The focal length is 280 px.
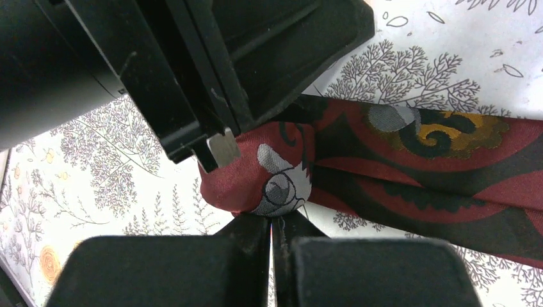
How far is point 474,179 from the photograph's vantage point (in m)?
0.107

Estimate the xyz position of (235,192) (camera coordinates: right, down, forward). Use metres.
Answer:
(-0.014, 0.013, 0.099)

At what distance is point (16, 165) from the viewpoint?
28.9 cm

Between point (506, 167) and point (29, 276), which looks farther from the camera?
point (29, 276)

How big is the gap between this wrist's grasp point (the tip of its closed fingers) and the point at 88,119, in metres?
0.183

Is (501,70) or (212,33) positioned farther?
(501,70)

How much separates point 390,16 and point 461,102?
0.050 metres

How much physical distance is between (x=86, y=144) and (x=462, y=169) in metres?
0.266

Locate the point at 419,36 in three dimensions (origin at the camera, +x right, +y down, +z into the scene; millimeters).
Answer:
(64, -53, 120)

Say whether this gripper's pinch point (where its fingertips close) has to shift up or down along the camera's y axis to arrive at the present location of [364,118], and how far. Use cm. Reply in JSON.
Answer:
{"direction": "up", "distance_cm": 3.6}

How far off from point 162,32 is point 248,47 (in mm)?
27

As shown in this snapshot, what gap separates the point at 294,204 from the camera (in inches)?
4.26

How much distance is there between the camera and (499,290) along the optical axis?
11.0 cm

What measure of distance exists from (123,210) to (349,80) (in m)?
0.189

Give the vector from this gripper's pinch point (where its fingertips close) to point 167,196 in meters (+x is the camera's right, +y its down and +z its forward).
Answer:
(-0.073, 0.009, 0.042)

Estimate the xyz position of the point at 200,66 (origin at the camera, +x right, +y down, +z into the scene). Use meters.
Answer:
(-0.019, -0.023, 0.071)

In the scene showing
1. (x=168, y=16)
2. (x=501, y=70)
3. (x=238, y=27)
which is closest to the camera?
(x=168, y=16)

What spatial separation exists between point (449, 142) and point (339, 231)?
0.210 feet

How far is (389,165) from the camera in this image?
4.75 inches

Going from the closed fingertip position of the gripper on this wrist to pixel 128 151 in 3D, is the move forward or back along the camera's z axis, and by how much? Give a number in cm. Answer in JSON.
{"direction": "forward", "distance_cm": 5.9}

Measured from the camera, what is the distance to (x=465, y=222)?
0.111 metres

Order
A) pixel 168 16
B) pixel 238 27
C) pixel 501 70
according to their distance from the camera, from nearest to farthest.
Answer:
pixel 168 16
pixel 238 27
pixel 501 70

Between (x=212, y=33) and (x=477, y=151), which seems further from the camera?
(x=477, y=151)

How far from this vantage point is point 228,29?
3.38 inches

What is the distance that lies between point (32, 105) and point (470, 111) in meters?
0.146

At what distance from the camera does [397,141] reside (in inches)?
4.67

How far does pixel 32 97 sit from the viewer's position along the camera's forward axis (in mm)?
62
